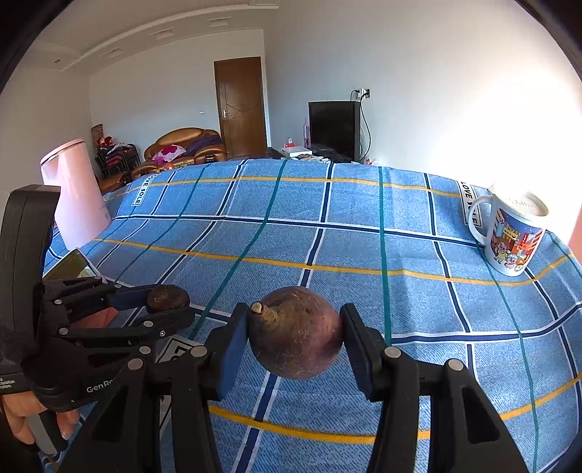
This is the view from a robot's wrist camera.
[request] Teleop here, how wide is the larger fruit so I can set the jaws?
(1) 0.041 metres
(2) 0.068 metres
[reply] (1) 0.041 metres
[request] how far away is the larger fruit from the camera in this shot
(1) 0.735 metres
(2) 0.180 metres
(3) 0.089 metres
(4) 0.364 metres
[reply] (3) 0.089 metres
